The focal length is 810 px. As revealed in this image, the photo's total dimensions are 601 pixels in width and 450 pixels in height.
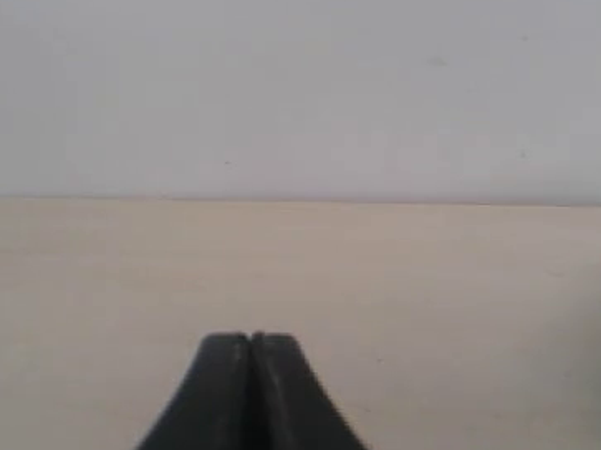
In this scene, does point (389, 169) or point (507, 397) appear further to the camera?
point (389, 169)

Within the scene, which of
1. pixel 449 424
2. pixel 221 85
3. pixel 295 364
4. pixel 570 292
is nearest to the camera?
pixel 295 364

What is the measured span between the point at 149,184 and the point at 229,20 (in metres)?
0.162

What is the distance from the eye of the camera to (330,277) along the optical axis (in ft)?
1.934

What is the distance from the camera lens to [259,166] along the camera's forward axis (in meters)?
0.686

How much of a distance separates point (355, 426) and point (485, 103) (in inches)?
12.54

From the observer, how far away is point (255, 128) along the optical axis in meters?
0.667

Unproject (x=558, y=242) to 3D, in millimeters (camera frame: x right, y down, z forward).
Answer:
(199, 13, 650)

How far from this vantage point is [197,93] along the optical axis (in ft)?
2.129

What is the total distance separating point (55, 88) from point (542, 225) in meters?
0.408

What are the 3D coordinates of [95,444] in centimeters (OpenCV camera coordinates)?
(-10.8, 11.5, 43.0)

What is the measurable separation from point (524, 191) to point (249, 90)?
249 mm

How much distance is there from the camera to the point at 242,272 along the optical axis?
1.944 ft

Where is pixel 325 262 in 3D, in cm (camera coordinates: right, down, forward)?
(1.8, 2.7, 60.9)

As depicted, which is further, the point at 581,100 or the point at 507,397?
the point at 581,100

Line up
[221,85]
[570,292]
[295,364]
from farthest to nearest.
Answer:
[221,85]
[570,292]
[295,364]

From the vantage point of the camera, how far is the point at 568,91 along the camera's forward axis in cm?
65.9

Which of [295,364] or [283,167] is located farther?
[283,167]

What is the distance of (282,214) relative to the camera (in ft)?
2.221

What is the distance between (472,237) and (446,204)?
0.208 ft

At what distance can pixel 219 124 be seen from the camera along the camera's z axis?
0.664m

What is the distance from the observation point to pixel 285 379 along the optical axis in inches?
3.97

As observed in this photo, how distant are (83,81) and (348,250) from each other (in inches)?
9.85
